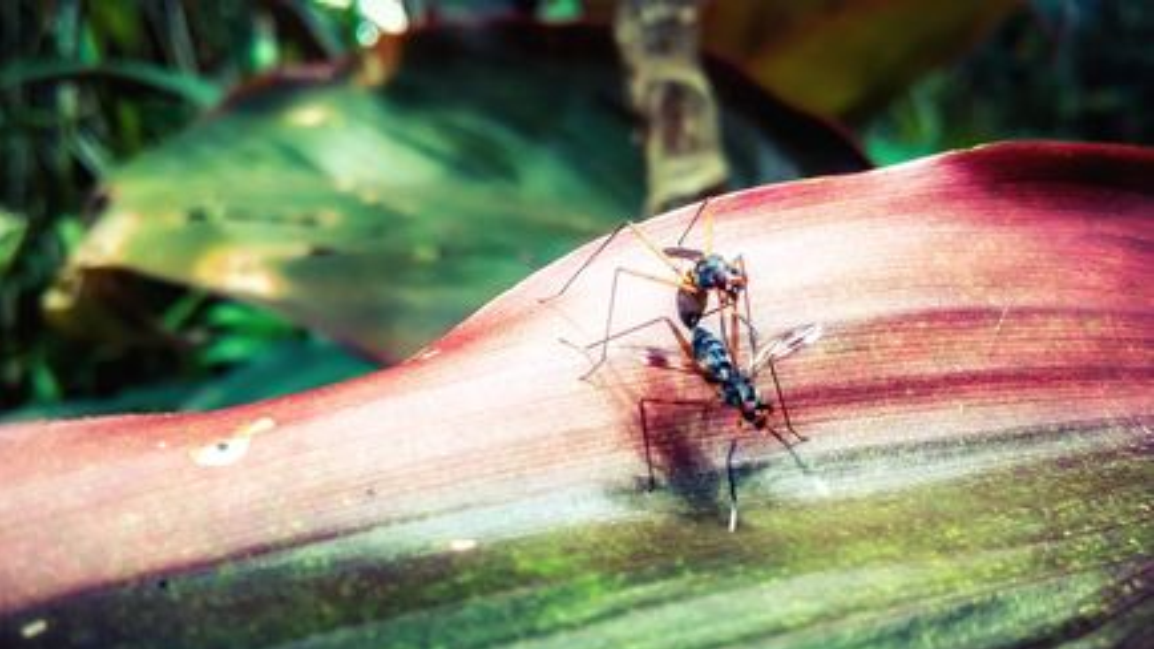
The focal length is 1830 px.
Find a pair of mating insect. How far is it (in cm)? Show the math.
Pixel: (703, 344)
Edges: (634, 224), (801, 464)
Span in pixels = √((801 − 634)² + (464 − 224)²) = 292 px
Real span ≈ 2.3 cm
Distance from the camera = focal length × real span / span in pixels = 1830 × 2.3 / 292 = 14.4 cm
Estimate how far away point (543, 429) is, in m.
0.131
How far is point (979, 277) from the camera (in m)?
0.144
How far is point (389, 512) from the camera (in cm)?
12.5
